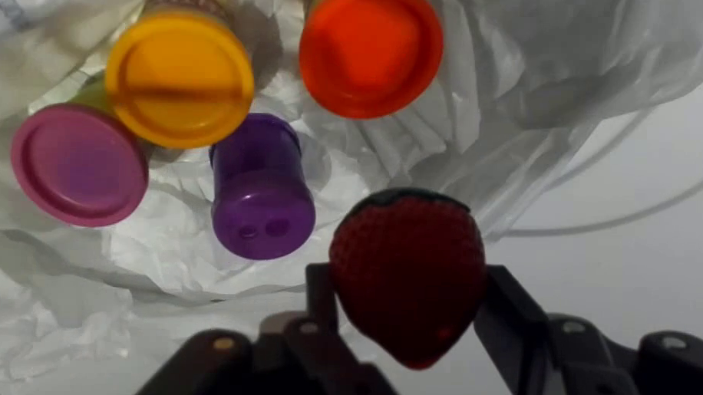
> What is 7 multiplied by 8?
56
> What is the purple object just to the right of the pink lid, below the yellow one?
a small purple plastic container
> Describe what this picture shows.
A dark robot gripper holds a red strawberry-like object above a pale surface, near colorful lidded tubs and a purple container on crumpled white plastic.
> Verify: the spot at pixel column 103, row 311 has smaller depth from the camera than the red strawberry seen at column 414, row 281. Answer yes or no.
no
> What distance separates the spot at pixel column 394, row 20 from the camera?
about 19.5 cm
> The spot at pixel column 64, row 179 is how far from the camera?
about 21.2 cm
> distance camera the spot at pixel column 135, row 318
about 31.3 cm
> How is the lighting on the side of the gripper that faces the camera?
It is dim, leaving the gripper mostly in dark shadow.
